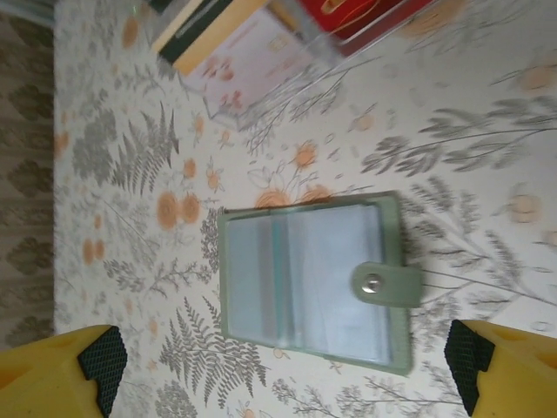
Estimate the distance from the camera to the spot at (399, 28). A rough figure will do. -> 20 centimetres
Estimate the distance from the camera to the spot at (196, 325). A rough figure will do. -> 32 centimetres
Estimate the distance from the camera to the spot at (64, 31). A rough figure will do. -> 57 centimetres
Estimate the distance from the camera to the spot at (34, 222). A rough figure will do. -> 62 centimetres
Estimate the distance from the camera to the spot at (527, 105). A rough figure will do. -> 16 centimetres
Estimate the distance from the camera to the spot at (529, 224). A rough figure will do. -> 16 centimetres
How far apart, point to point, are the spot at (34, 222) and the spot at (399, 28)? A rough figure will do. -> 68 centimetres
